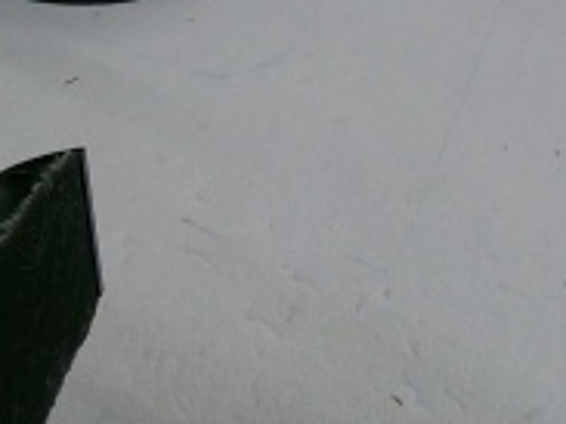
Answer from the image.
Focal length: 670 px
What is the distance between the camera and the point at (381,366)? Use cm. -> The point at (381,366) lies at roughly 18.3 centimetres from the camera.
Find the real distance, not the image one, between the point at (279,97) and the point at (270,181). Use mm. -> The straight-line distance between the point at (279,97) and the point at (270,181) is 43 millimetres.
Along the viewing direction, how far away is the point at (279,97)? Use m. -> In this image, the depth of the point at (279,97) is roughly 0.251 metres.
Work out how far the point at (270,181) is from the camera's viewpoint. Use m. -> The camera is separated from the point at (270,181) by 0.223 metres.
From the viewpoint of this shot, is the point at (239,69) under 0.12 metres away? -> No
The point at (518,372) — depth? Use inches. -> The point at (518,372) lies at roughly 7.4 inches from the camera.
